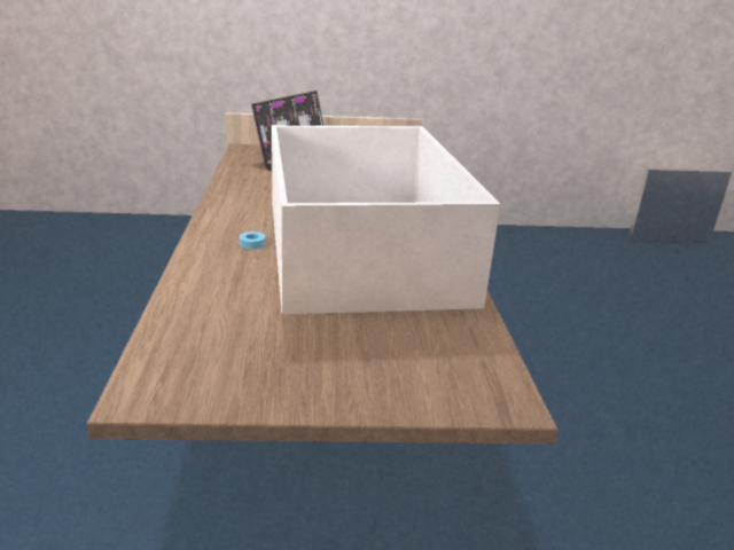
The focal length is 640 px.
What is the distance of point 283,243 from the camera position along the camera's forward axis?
45.31 inches

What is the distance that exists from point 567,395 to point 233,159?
1620 mm

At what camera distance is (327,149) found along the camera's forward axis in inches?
66.53

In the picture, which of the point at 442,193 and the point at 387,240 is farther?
the point at 442,193

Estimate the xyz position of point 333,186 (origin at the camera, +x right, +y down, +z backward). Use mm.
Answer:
(-92, -242, -1737)

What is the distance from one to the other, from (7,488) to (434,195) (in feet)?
5.37

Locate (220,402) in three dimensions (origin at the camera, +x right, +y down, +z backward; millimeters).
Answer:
(-222, 194, -964)

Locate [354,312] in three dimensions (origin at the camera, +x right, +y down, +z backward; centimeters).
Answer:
(-2.4, 7.2, -123.9)

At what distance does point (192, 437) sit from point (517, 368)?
545 mm

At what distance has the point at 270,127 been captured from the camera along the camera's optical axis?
2032 mm

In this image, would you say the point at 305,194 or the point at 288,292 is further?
the point at 305,194

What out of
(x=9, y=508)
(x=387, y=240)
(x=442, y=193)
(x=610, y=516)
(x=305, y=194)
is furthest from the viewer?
(x=610, y=516)

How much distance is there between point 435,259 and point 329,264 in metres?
0.20

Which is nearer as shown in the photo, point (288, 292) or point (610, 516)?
point (288, 292)

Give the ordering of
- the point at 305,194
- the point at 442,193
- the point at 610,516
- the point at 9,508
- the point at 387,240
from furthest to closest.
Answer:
the point at 610,516
the point at 9,508
the point at 305,194
the point at 442,193
the point at 387,240

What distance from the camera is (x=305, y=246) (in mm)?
1161

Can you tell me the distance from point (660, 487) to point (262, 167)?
5.597 ft

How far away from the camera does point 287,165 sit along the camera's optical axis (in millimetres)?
1691

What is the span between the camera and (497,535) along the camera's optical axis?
77.52 inches

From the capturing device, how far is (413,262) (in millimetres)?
1211

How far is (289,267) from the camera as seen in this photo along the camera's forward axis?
3.852ft

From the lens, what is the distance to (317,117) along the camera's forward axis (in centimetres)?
222.0

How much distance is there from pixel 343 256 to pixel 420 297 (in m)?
0.18
